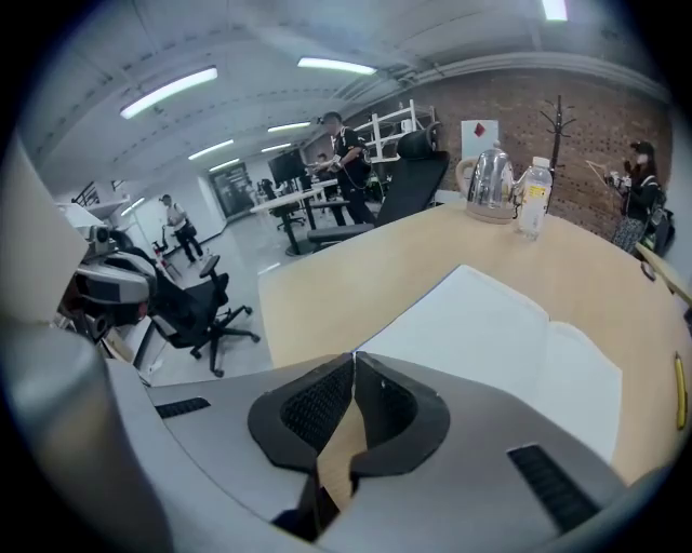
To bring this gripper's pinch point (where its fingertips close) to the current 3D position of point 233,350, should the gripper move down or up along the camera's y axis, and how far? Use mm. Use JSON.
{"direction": "down", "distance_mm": 537}

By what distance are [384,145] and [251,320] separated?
13.386ft

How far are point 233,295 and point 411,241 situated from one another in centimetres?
210.6

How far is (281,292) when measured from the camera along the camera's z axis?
0.935 ft

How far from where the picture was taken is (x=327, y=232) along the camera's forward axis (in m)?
0.55

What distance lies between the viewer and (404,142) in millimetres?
677

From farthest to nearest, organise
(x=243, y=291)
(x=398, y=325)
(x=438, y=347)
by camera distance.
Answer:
(x=243, y=291) → (x=398, y=325) → (x=438, y=347)

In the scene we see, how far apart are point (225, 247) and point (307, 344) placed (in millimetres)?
4397

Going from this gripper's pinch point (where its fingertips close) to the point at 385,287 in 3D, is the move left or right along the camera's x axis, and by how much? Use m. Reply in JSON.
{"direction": "right", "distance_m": 0.057}

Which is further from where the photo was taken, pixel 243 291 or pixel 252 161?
pixel 252 161

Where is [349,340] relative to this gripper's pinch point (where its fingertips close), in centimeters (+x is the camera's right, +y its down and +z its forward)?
(0.4, 2.4, 7.8)

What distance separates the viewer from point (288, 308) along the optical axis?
247 millimetres

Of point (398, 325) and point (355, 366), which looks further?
point (398, 325)

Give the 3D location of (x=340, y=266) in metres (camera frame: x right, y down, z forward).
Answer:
(-0.025, -0.017, 0.320)

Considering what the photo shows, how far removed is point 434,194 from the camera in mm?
584

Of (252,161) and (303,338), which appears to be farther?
(252,161)

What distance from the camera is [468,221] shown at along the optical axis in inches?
16.05

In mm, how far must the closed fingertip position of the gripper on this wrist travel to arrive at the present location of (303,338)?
110

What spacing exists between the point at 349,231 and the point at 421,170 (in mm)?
475

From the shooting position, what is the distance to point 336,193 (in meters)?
3.77

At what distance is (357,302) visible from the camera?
9.15 inches

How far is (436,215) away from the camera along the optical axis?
1.570 ft

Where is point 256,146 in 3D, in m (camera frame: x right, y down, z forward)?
(-3.185, -4.287, 4.138)

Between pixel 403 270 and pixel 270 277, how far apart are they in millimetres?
273

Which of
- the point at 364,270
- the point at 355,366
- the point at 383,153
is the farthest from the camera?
the point at 383,153

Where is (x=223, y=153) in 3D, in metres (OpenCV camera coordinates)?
(-4.241, -3.981, 3.780)

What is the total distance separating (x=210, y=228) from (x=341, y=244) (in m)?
5.92
